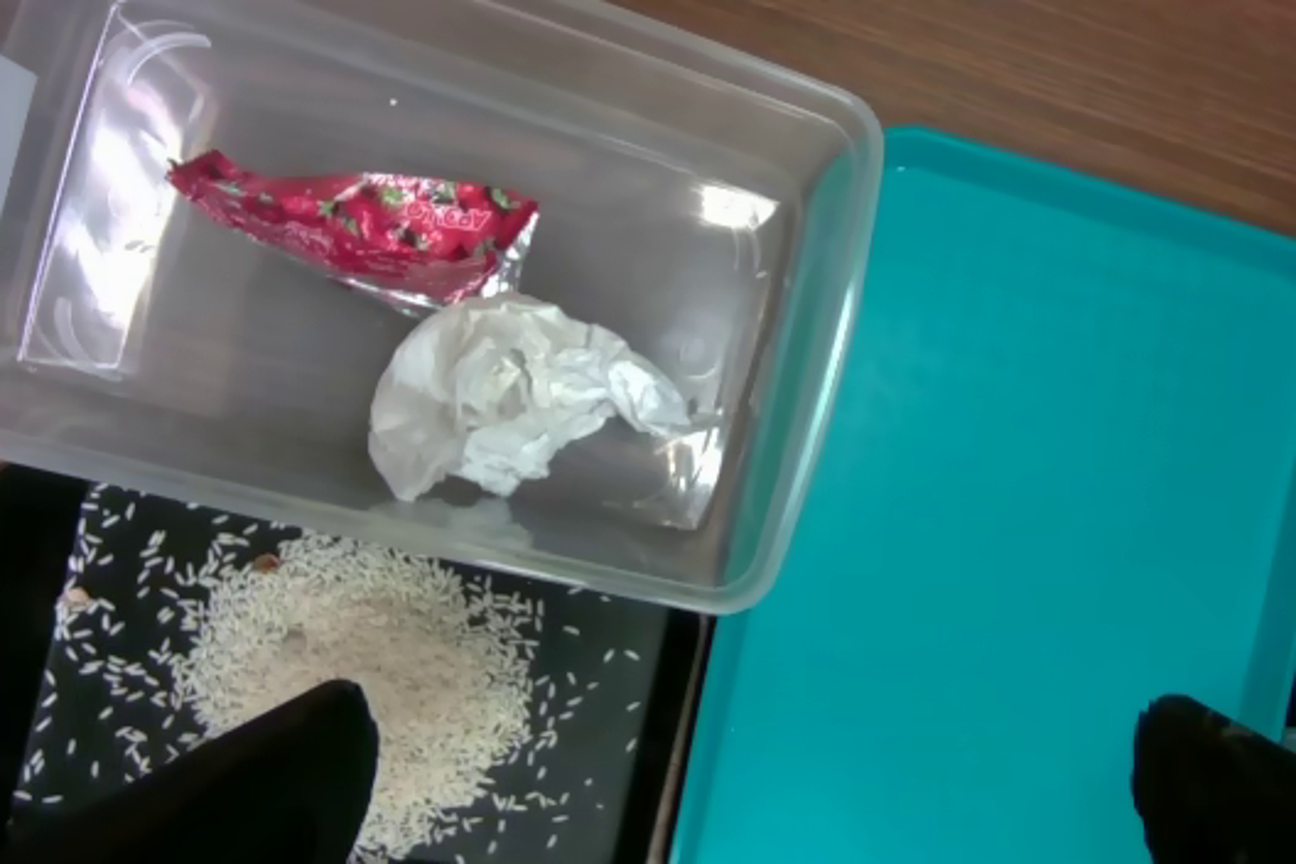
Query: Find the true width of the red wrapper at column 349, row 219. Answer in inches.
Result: It measures about 1.6 inches.
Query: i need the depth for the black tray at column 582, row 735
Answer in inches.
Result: 14.4 inches or so.
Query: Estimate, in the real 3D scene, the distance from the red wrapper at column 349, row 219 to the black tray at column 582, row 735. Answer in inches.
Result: It comes to 9.5 inches.
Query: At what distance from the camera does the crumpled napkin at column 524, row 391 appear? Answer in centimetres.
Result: I'd estimate 32.8 centimetres.
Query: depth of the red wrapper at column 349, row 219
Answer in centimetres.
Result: It's 31.2 centimetres away.
